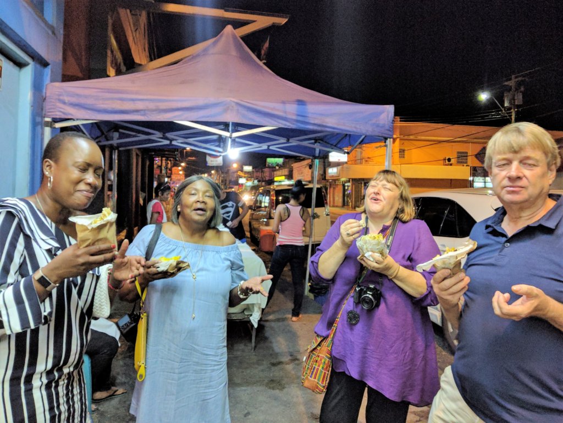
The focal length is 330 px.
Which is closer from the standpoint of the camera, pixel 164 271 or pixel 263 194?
pixel 164 271

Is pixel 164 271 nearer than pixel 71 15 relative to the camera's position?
Yes

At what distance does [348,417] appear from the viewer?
2080mm

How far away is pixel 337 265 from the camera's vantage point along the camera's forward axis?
2102 mm

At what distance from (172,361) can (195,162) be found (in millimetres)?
44358

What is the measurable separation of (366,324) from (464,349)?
0.55 meters

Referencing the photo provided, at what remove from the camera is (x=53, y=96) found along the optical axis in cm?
350

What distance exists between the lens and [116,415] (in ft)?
9.94

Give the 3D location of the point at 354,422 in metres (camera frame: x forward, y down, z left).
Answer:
(2.10, 1.35, -0.47)

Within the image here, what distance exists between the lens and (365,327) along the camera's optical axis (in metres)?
2.02

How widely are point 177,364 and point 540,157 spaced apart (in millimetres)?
2207

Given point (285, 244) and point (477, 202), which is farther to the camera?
point (285, 244)

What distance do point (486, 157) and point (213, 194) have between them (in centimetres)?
163

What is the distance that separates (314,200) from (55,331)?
595 cm

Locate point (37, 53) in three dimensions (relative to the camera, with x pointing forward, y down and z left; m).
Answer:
(3.61, -1.73, 2.69)

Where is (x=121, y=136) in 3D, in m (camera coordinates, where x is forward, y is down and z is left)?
(6.51, -1.48, 3.17)

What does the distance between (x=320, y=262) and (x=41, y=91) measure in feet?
13.0

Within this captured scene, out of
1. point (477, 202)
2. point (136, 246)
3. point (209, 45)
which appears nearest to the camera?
point (136, 246)

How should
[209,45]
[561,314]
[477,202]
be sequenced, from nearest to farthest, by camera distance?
[561,314] < [477,202] < [209,45]

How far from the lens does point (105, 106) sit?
3611mm

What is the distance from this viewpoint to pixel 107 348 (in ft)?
10.4

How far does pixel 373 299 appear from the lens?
198 cm

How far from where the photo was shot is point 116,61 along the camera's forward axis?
8547 millimetres
